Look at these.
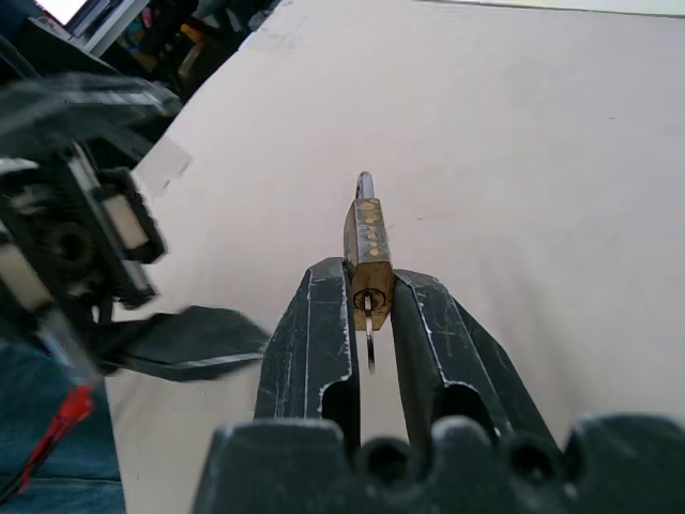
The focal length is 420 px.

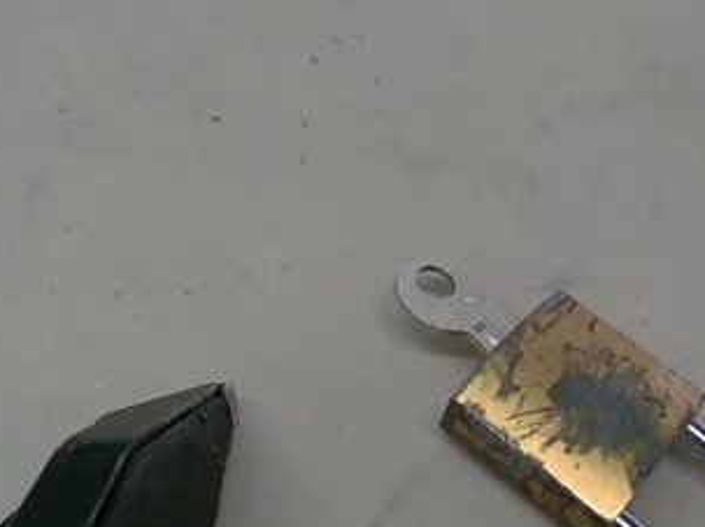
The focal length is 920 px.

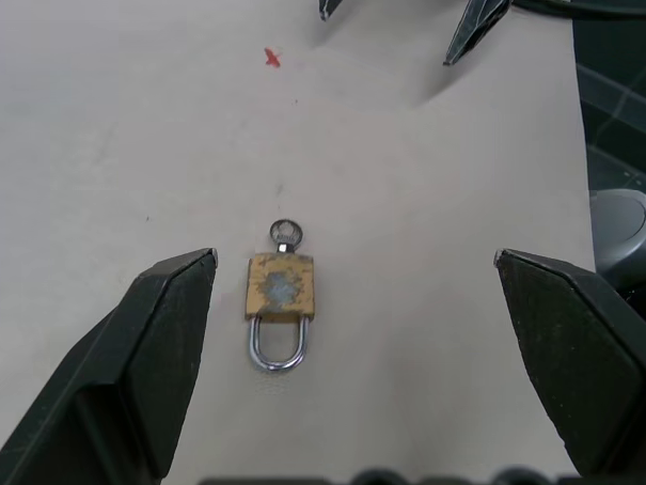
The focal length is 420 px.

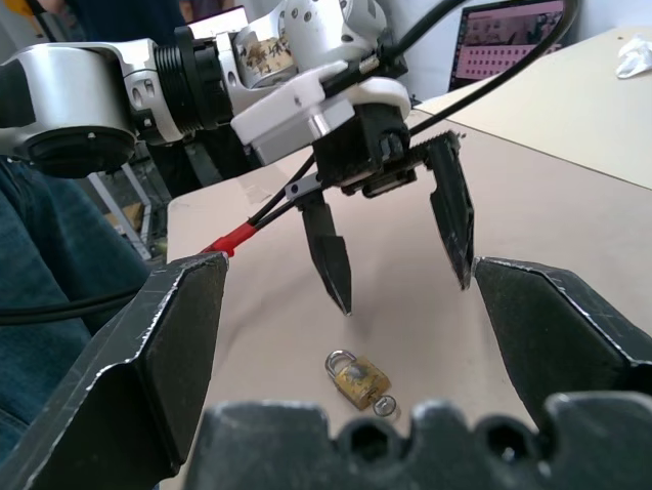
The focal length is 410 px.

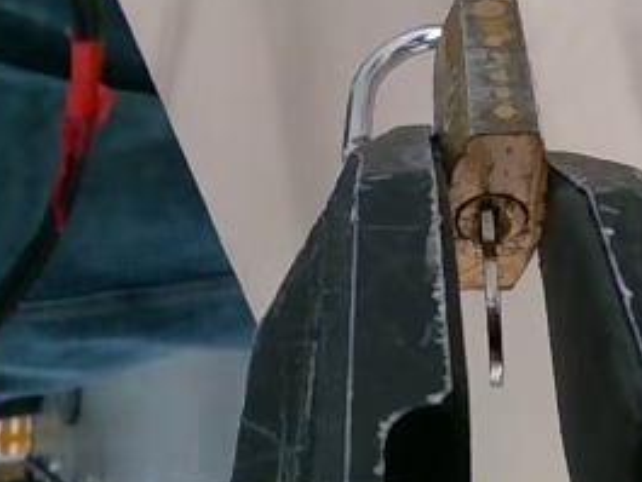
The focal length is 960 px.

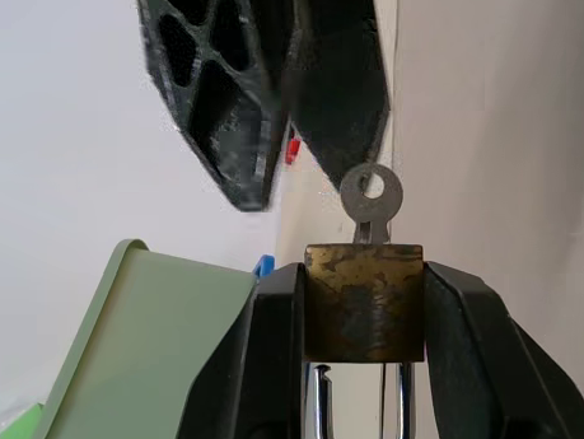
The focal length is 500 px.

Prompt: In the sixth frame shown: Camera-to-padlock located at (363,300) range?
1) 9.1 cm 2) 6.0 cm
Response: 1

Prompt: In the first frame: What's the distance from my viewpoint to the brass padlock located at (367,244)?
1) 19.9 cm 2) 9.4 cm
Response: 2

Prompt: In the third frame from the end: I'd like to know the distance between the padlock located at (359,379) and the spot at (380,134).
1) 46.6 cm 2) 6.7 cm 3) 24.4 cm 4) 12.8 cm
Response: 4

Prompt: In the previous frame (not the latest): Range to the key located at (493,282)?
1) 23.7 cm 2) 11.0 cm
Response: 2

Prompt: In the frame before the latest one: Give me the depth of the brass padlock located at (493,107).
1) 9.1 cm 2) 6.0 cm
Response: 1

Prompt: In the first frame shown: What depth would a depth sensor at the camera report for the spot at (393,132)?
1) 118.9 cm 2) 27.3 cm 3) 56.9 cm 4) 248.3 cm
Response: 2

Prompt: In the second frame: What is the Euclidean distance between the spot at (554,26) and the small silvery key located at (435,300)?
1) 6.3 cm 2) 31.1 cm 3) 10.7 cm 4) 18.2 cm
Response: 1

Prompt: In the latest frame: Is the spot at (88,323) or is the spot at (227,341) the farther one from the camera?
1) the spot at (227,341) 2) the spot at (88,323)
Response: 2

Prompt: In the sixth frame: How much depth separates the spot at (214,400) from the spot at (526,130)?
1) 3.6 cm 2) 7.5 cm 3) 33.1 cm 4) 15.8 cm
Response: 4

